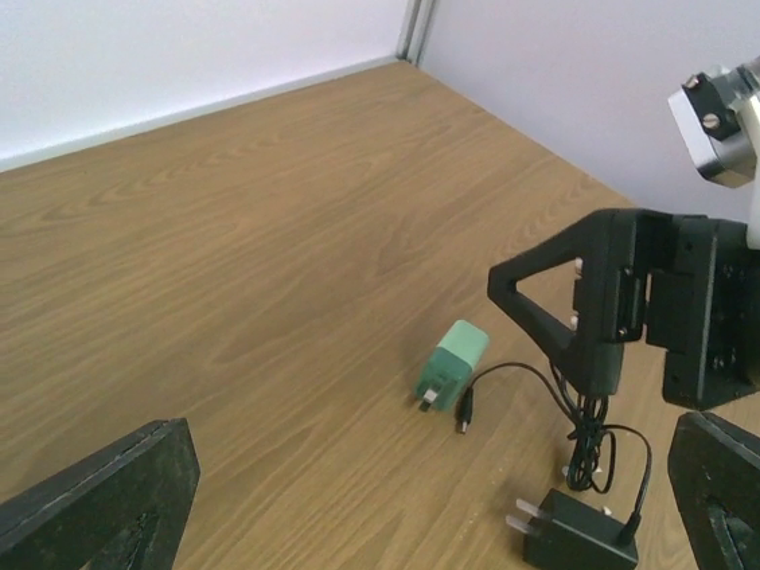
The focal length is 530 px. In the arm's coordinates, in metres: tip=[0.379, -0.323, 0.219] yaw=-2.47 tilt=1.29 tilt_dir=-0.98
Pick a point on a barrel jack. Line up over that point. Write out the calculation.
Barrel jack: at (464, 420)
Going straight down, the gripper lands: below the picture
Gap right in the picture ≈ 0.077 m
Gap up in the picture ≈ 0.132 m
Picture right, in the arm's axes = (cos(yaw), sin(yaw)) = (cos(-2.47), sin(-2.47)) = (-0.783, -0.622)
Picture up, in the arm's axes = (-sin(yaw), cos(yaw)) = (0.622, -0.783)
Move = gap right × picture right + gap up × picture up = 0.077 × (-0.783, -0.622) + 0.132 × (0.622, -0.783) = (0.022, -0.151) m
Goal = tip + move = (0.379, -0.323) + (0.022, -0.151) = (0.401, -0.474) m
Length of the move = √(0.022² + (-0.151)²) = 0.153 m
Lined up before moving (within 0.02 m)? 0.153 ≥ 0.02, so no
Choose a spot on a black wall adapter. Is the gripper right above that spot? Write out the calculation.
Black wall adapter: at (579, 538)
Going straight down, the gripper lands: below the picture
Gap right in the picture ≈ 0.124 m
Gap up in the picture ≈ 0.055 m
Picture right, in the arm's axes = (cos(yaw), sin(yaw)) = (cos(-2.47), sin(-2.47)) = (-0.783, -0.622)
Picture up, in the arm's axes = (-sin(yaw), cos(yaw)) = (0.622, -0.783)
Move = gap right × picture right + gap up × picture up = 0.124 × (-0.783, -0.622) + 0.055 × (0.622, -0.783) = (-0.063, -0.120) m
Goal = tip + move = (0.379, -0.323) + (-0.063, -0.120) = (0.316, -0.443) m
Length of the move = √((-0.063)² + (-0.120)²) = 0.136 m
Lined up (within 0.02 m)? 0.136 ≥ 0.02, so no
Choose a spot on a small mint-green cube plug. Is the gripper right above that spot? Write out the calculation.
Small mint-green cube plug: at (451, 360)
Going straight down, the gripper lands: below the picture
Gap right in the picture ≈ 0.057 m
Gap up in the picture ≈ 0.147 m
Picture right, in the arm's axes = (cos(yaw), sin(yaw)) = (cos(-2.47), sin(-2.47)) = (-0.783, -0.622)
Picture up, in the arm's axes = (-sin(yaw), cos(yaw)) = (0.622, -0.783)
Move = gap right × picture right + gap up × picture up = 0.057 × (-0.783, -0.622) + 0.147 × (0.622, -0.783) = (0.047, -0.151) m
Goal = tip + move = (0.379, -0.323) + (0.047, -0.151) = (0.426, -0.474) m
Length of the move = √(0.047² + (-0.151)²) = 0.158 m
Lined up (within 0.02 m)? 0.158 ≥ 0.02, so no
